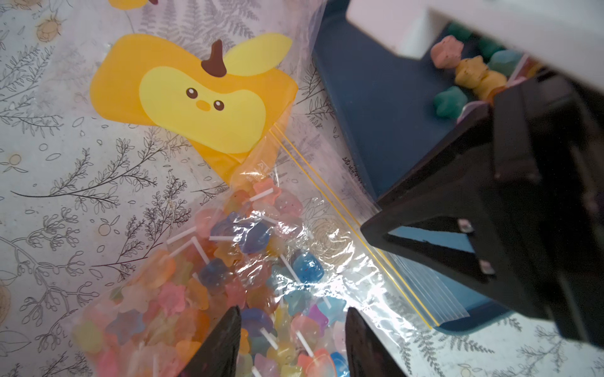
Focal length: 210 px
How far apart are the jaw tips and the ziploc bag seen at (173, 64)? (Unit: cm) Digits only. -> 16.6
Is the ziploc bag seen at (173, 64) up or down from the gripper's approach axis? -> up
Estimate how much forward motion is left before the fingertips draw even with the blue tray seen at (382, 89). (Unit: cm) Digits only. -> 13.5
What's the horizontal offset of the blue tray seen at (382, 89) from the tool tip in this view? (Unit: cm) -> right by 7.4
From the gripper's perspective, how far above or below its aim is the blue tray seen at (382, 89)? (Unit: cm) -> up by 8.2
